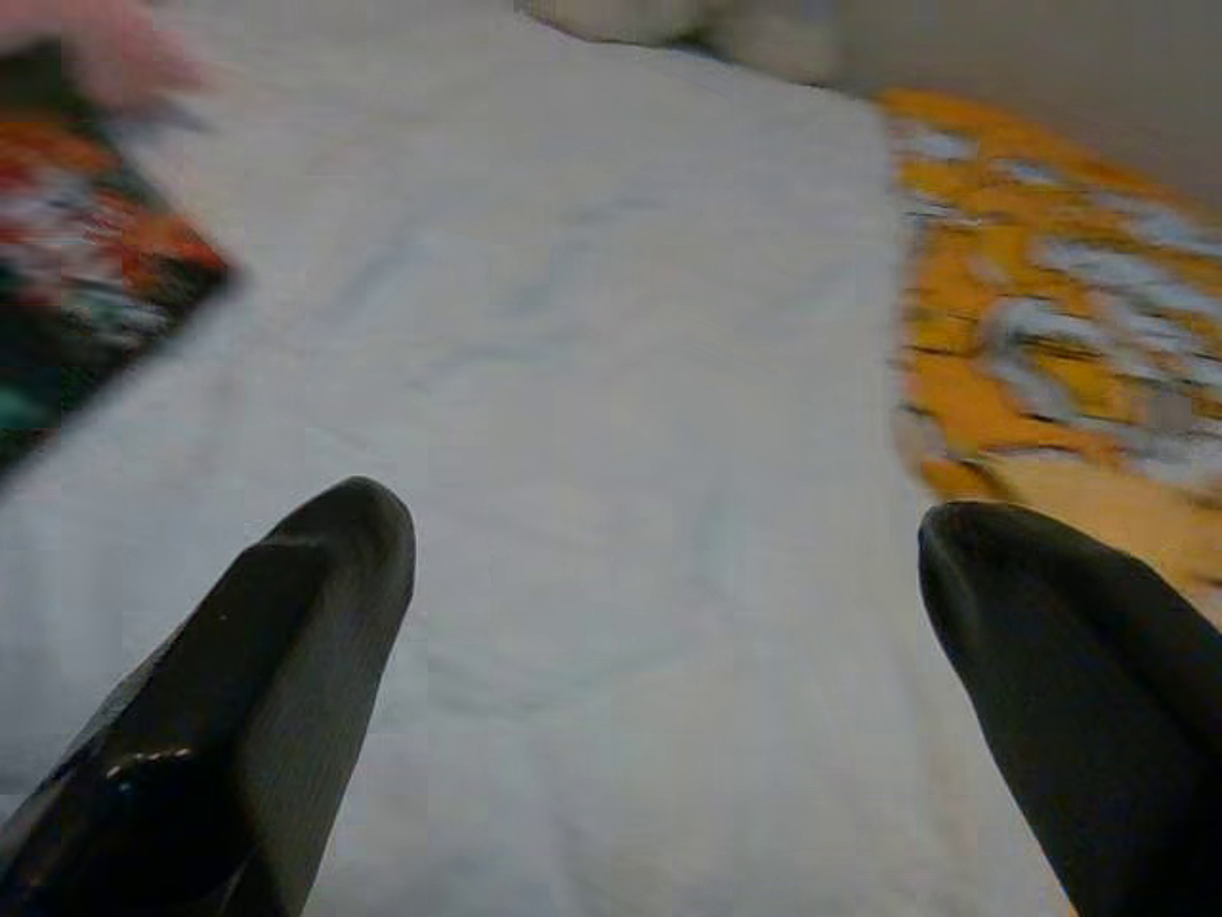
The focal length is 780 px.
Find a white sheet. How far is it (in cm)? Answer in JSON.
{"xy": [569, 287], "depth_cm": 53.2}
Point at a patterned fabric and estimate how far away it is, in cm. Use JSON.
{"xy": [1062, 323], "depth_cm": 65.3}
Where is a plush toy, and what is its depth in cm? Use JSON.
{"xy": [125, 58], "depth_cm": 49.1}
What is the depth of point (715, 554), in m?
0.378
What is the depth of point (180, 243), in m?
0.427
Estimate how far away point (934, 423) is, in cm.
49.8
